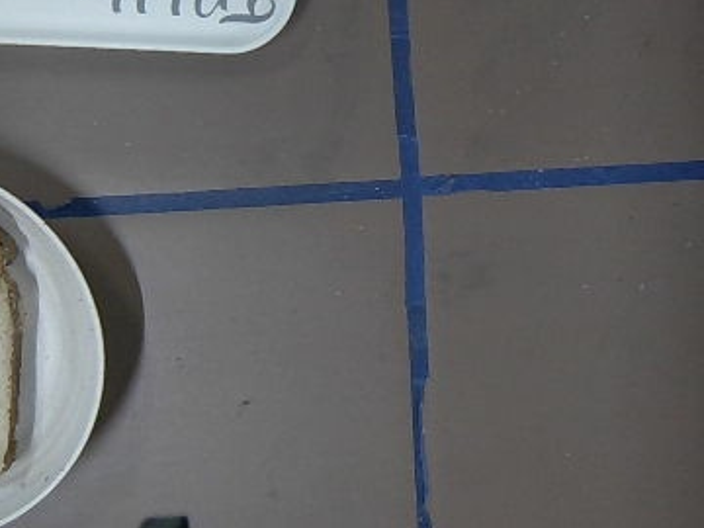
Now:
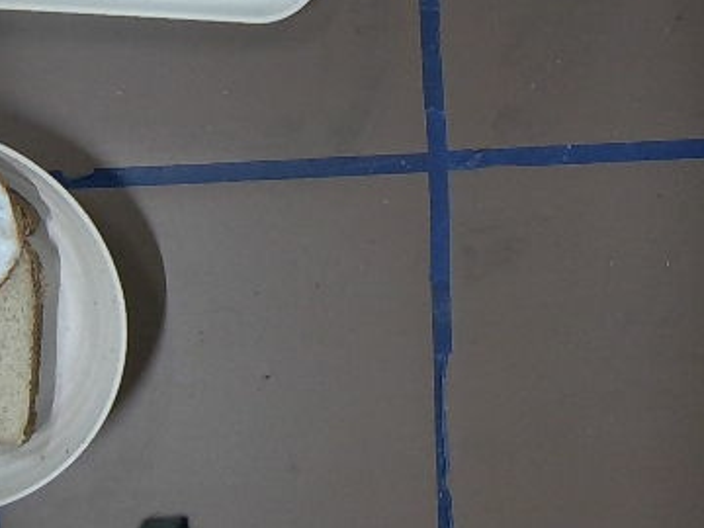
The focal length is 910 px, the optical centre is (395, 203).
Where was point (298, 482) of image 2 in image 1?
[277, 507]
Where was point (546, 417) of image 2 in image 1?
[523, 440]
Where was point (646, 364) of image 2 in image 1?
[621, 386]
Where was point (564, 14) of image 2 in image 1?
[533, 41]
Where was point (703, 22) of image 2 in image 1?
[670, 47]
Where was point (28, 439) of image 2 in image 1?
[8, 467]
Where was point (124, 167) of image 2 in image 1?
[100, 196]
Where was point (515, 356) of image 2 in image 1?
[491, 380]
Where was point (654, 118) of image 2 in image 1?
[624, 142]
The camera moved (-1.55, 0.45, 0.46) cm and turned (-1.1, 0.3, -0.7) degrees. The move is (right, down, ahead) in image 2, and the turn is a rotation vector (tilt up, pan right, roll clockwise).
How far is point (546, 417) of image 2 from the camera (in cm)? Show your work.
Match in image 1: (523, 440)
Lens distortion: small
Corrected for the turn = (523, 440) rotated by (1.1, -0.3, 0.7) degrees = (515, 423)
Disparity in x = 515 − 546 = -31 px
Pixels from centre = 515 − 395 = 120 px
Depth = (focal length × move right − pixels from centre × move ahead) ÷ disparity = (910 × (-1.55) − 120 × 0.46) ÷ (-31) = (-1410.5 − 55.2) ÷ (-31) = -1465.7 ÷ (-31) = 47.3 cm
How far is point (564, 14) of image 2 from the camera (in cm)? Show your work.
Match in image 1: (533, 41)
Lens distortion: small
Corrected for the turn = (533, 41) rotated by (1.1, -0.3, 0.7) degrees = (531, 25)
Disparity in x = 531 − 564 = -33 px
Pixels from centre = 531 − 395 = 136 px
Depth = (focal length × move right − pixels from centre × move ahead) ÷ disparity = (910 × (-1.55) − 136 × 0.46) ÷ (-33) = (-1410.5 − 62.56) ÷ (-33) = -1473.06 ÷ (-33) = 44.6 cm
